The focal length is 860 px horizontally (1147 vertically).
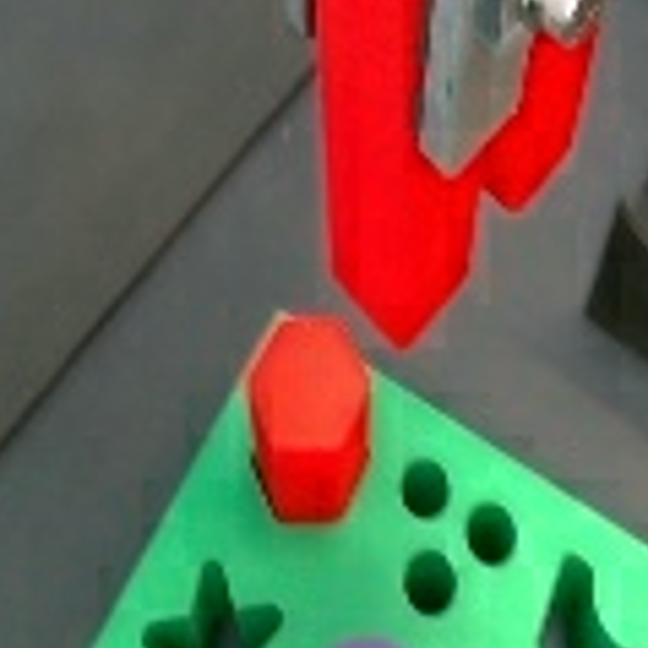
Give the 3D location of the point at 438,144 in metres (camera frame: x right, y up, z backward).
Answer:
(0.019, 0.022, -0.138)

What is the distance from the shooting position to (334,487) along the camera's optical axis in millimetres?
356

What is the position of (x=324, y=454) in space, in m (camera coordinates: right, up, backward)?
(0.000, -0.037, -0.336)

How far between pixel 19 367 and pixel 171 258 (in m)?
0.096

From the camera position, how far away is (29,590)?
417 millimetres

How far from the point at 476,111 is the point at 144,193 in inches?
14.63

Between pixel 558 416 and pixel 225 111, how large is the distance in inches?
9.21

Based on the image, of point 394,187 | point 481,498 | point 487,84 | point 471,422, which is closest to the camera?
point 487,84

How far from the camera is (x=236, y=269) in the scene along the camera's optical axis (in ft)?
1.615

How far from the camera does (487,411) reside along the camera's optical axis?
452 mm

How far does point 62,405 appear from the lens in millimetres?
458

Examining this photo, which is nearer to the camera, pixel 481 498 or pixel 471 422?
pixel 481 498

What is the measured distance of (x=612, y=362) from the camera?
1.520 ft

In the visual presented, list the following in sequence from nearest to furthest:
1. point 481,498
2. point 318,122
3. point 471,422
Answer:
point 481,498 → point 471,422 → point 318,122

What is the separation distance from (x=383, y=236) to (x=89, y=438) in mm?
315

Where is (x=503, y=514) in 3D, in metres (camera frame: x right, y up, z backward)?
(0.079, -0.062, -0.380)

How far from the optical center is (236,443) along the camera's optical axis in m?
0.392

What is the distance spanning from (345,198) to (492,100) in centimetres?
4.3

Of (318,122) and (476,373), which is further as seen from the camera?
(318,122)

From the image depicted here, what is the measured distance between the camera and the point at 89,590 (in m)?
0.417

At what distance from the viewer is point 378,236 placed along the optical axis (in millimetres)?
171

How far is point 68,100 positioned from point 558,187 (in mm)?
287

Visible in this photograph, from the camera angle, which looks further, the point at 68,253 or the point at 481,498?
the point at 68,253
